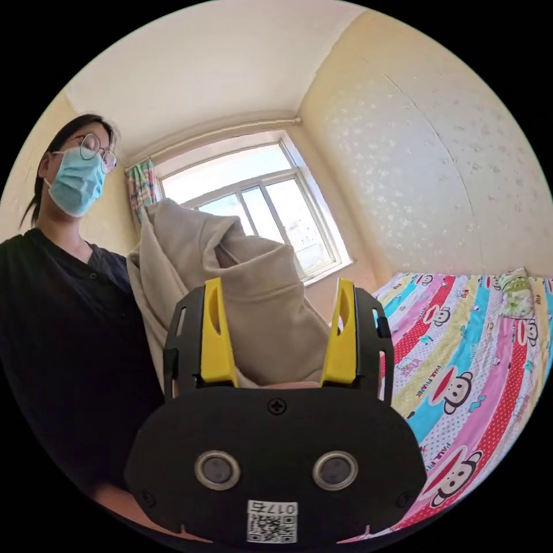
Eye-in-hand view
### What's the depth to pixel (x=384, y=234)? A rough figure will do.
approximately 147 cm

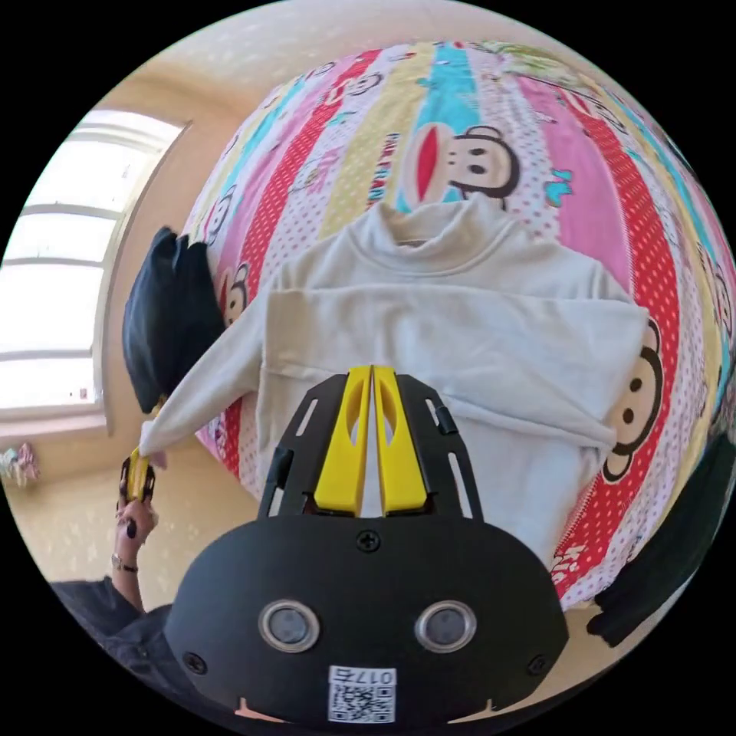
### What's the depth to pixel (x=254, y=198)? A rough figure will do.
approximately 37 cm

